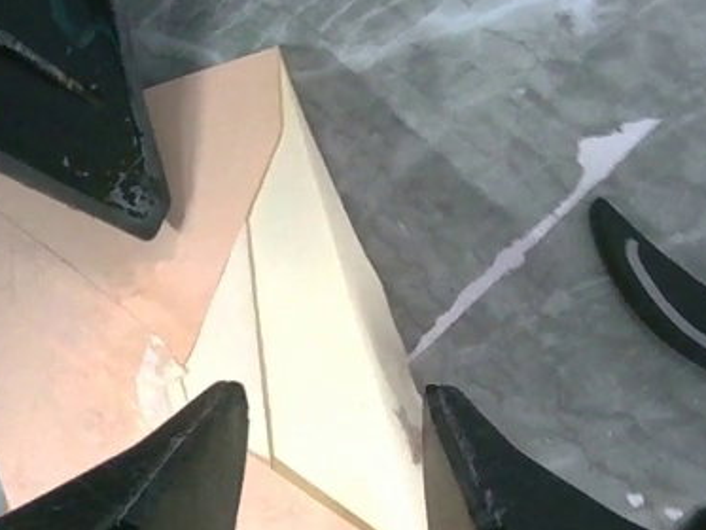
whether the spot at pixel (519, 527) is farther from the viewer than the spot at pixel (127, 388)
nope
how far between the spot at pixel (551, 220) and the spot at pixel (211, 334)
~9.5 centimeters
From where this photo was taken, how far away is the spot at pixel (699, 6)?
I'd say 20.0 centimeters.
In this picture, how far from the camera is the spot at pixel (165, 190)?
Depth: 21.0 centimeters.
What distance is the spot at pixel (211, 334) from the camera at?
It's about 22.3 centimeters away.
